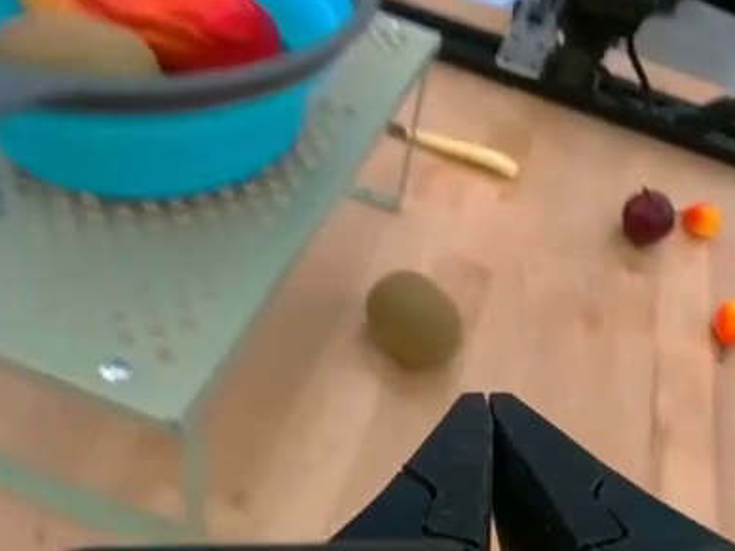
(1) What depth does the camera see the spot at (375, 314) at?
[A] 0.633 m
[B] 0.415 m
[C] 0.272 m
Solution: B
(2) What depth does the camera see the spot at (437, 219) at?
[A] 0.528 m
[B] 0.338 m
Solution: A
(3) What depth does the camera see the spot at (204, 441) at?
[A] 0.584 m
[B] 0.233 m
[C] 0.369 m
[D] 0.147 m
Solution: C
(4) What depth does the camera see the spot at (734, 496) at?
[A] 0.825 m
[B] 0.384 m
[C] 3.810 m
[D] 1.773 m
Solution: B
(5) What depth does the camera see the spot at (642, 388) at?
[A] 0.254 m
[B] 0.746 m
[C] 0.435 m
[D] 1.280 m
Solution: C
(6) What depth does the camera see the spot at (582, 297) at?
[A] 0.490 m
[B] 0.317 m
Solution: A
